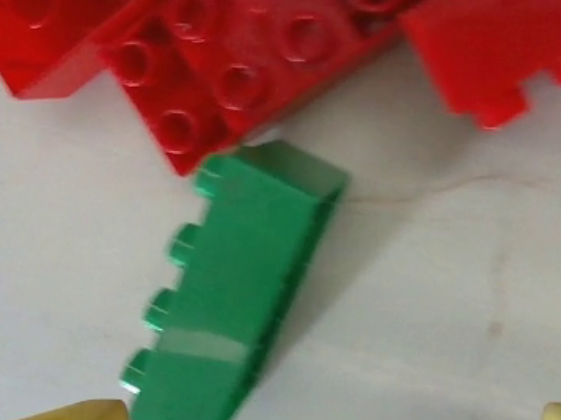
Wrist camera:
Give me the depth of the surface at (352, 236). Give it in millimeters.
143 millimeters from the camera.

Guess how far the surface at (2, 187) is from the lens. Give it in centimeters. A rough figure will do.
That's 17 centimeters.

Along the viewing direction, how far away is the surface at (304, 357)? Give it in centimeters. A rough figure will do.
Its depth is about 15 centimeters.

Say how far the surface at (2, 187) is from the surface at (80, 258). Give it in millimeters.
Roughly 29 millimeters.

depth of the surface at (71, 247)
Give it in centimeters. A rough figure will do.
Approximately 17 centimeters.

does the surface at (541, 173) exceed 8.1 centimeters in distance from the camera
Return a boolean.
True

